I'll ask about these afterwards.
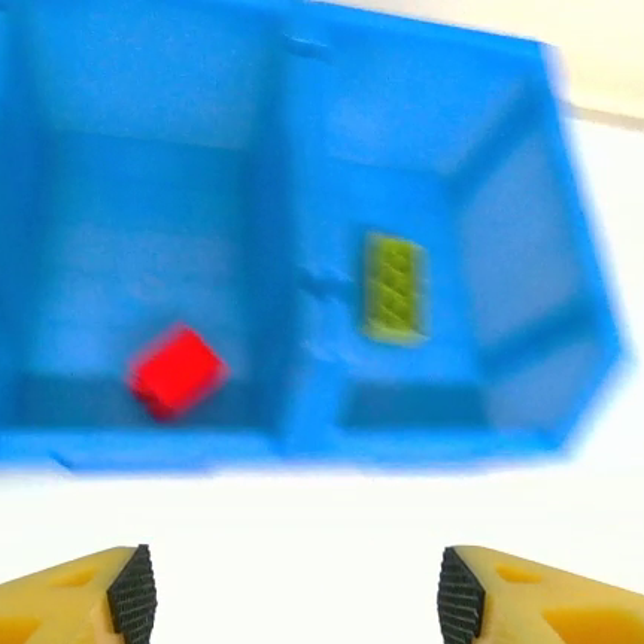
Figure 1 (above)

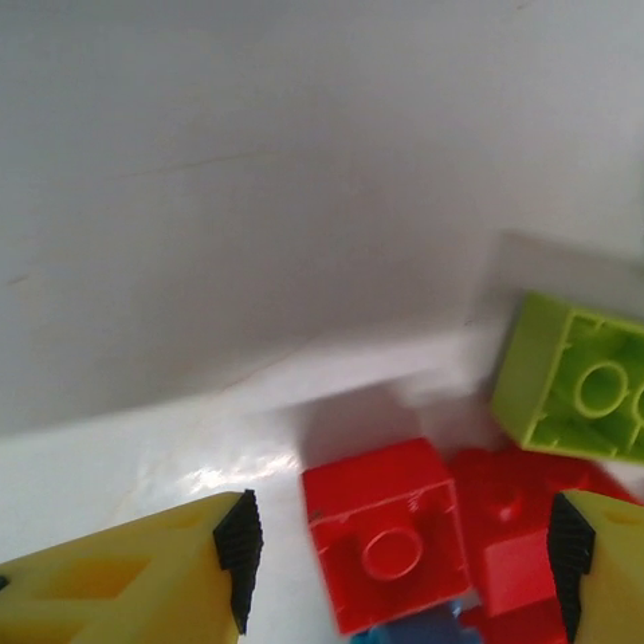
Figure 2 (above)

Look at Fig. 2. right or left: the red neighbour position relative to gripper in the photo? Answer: right
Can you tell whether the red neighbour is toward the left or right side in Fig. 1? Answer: left
